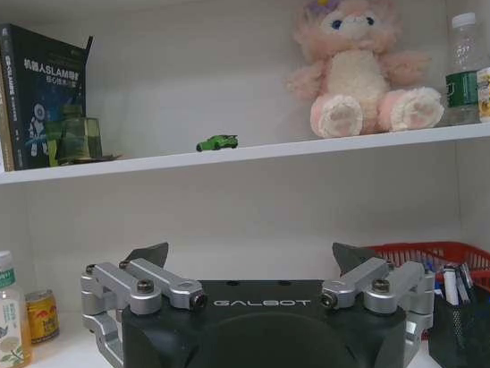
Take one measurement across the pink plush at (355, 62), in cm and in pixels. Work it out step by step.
Actual size ≈ 20.6 cm
Opposite edges: (301, 68), (425, 55)
Size in the image = √((425 - 301)² + (68 - 55)²) = 125 px
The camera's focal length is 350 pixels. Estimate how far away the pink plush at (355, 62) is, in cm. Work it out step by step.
Depth = focal length · actual size / size in the image = 350 · 20.6 / 125 = 57.7 cm
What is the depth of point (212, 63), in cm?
75.0
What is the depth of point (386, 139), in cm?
49.0
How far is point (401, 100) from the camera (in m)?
0.516
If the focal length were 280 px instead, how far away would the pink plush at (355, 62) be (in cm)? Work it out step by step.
Depth = focal length · actual size / size in the image = 280 · 20.6 / 125 = 46.1 cm
